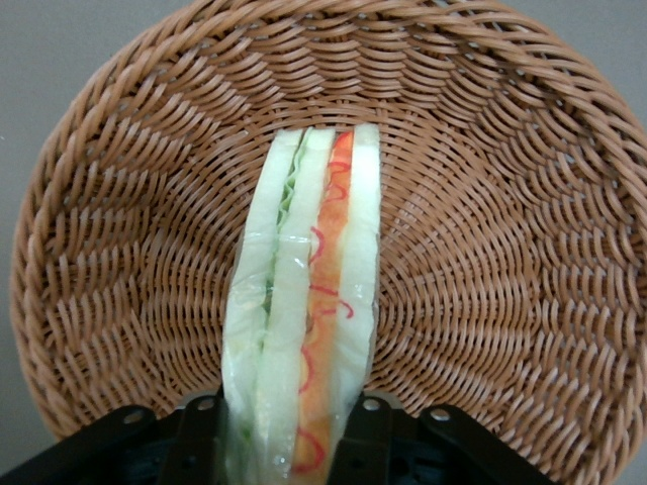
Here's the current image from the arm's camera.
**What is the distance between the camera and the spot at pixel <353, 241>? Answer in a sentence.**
Measured from the camera, the spot at pixel <353, 241> is 14.3 centimetres away.

